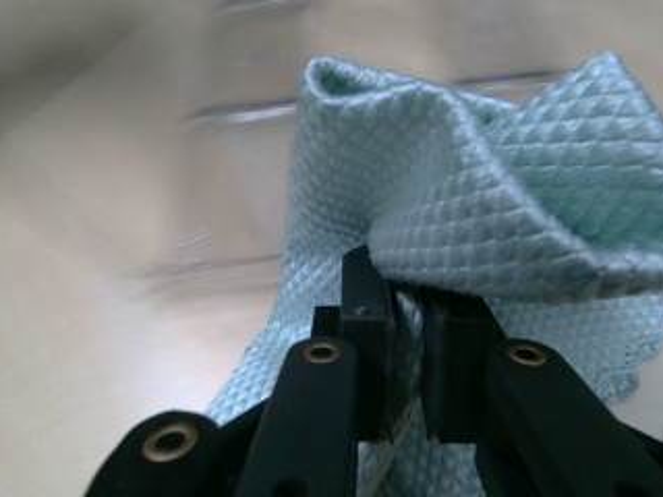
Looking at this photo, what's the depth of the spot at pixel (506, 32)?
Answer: Close to 21.9 centimetres.
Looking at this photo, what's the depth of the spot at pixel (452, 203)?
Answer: Close to 7.2 centimetres.
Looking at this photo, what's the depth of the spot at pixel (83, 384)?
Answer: Close to 16.8 centimetres.
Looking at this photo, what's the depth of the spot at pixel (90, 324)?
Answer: Close to 17.9 centimetres.
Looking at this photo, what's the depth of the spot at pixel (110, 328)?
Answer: Close to 17.7 centimetres.
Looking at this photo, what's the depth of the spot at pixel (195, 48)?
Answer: Close to 25.3 centimetres.
